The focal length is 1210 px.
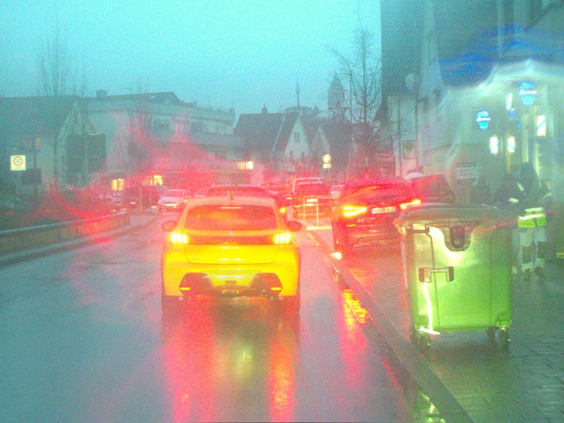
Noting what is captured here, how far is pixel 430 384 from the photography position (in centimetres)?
949

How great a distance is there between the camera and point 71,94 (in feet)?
126

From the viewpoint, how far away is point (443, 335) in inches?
417

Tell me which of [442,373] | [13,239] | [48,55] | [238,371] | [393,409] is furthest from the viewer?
[48,55]

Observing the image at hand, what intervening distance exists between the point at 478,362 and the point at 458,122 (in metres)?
33.5

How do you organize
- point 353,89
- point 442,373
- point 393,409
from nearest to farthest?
point 393,409, point 442,373, point 353,89

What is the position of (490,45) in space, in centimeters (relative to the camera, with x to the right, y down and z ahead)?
(768, -607, 4439)

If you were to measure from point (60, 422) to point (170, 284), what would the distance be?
6193 millimetres

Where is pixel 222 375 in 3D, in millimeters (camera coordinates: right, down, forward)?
(-691, 1900, 14061)

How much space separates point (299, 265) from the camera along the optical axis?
563 inches

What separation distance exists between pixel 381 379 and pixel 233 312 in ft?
14.3

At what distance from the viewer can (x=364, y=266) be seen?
76.2ft

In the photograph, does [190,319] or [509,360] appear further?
[190,319]

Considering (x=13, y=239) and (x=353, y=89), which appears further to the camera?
(x=353, y=89)

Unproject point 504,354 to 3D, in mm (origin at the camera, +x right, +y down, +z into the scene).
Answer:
(2003, 1275, 10877)

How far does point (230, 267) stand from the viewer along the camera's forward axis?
14.1 m

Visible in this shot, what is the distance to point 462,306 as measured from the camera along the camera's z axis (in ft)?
35.0

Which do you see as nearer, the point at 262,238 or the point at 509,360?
the point at 509,360

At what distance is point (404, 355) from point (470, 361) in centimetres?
72

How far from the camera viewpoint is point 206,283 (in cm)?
1407

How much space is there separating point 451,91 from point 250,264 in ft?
104

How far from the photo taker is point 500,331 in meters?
10.9

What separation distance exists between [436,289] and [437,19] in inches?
1539
